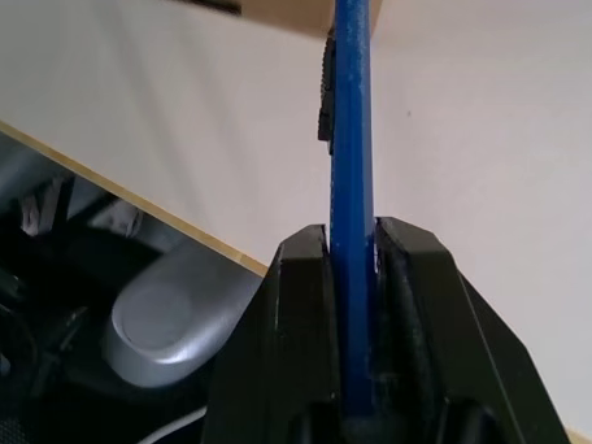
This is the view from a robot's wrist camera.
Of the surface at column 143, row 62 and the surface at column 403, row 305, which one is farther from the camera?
surface at column 143, row 62

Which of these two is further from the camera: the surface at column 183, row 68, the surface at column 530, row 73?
surface at column 183, row 68

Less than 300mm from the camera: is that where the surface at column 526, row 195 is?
Yes.

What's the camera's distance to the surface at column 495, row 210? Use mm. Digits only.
205

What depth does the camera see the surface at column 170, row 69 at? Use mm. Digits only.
232

